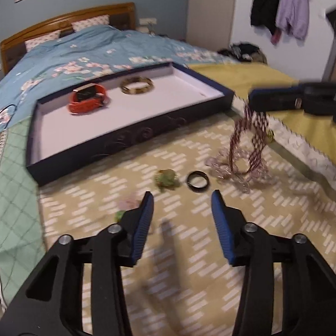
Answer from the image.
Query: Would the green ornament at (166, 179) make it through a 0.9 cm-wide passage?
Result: No
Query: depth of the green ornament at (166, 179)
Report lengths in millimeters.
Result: 160 mm
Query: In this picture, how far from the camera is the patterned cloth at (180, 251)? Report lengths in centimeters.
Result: 11.8 cm
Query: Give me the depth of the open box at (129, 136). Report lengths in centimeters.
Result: 18.5 cm
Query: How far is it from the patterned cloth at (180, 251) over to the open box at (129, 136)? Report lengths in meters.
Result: 0.128 m
